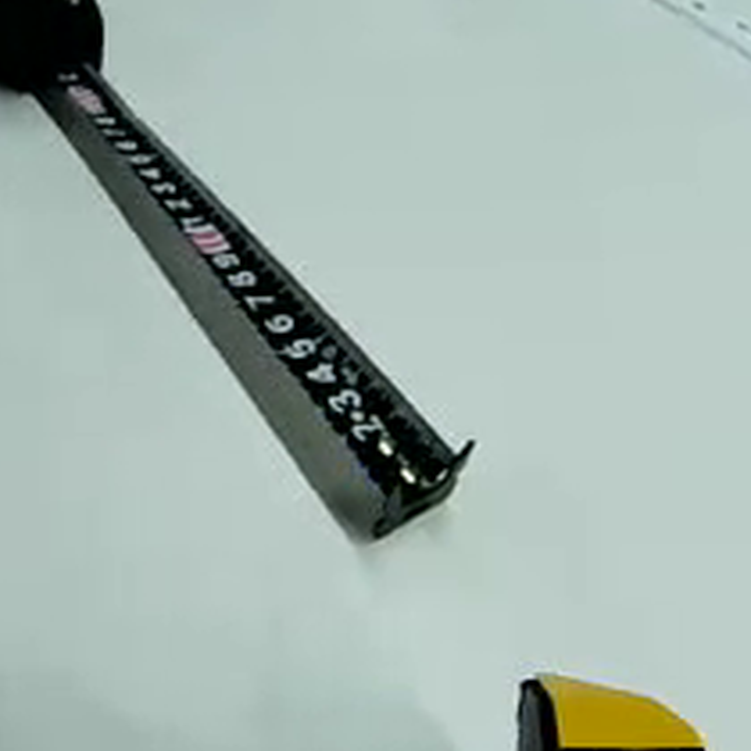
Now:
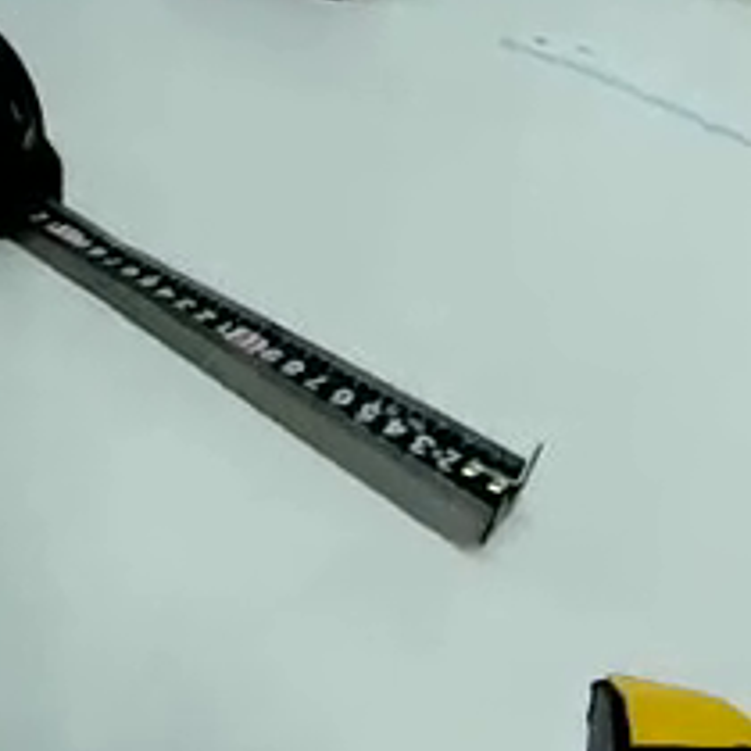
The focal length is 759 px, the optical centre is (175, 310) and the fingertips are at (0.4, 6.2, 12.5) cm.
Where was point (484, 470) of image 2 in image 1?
[400, 453]
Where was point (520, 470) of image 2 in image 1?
[442, 466]
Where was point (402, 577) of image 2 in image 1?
[281, 556]
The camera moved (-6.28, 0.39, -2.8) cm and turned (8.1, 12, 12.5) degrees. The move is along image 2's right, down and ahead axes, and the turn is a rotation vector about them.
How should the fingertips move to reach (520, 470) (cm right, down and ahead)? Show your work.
In image 1: (442, 466)
Lens distortion: too large to triangulate
Depth: about 20.2 cm
Right of the camera: about 10.1 cm
Down from the camera: about 4.7 cm
Offset = (right, down, depth) - fingertips = (10.1, 4.7, 20.2) - (0.4, 6.2, 12.5) = (9.7, -1.5, 7.7) cm
If I closed now, would that point be between the fingertips? no
